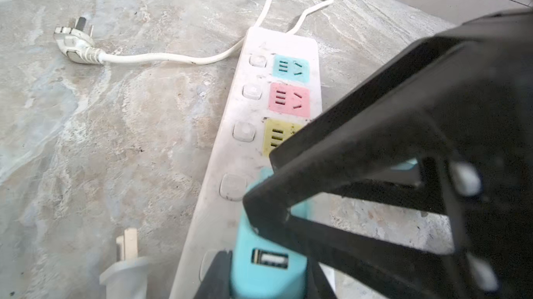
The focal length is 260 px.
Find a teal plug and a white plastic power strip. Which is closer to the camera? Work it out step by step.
Teal plug: pixel (269, 269), depth ≈ 8.4 cm
White plastic power strip: pixel (237, 161), depth ≈ 16.7 cm
Depths: 8.4 < 16.7
Closer: teal plug
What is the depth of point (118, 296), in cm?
12.7
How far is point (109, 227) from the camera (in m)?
0.16
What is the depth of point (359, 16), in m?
0.42
